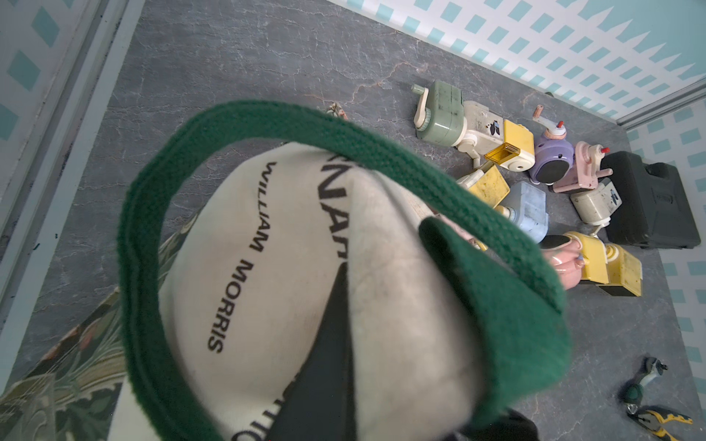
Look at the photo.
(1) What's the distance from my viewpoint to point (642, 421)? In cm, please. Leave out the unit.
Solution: 43.5
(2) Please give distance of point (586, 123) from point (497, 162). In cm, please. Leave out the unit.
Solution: 44.2
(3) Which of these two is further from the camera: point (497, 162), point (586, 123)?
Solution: point (586, 123)
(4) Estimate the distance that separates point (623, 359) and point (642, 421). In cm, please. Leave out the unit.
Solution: 9.3
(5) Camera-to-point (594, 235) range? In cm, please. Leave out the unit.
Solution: 51.2
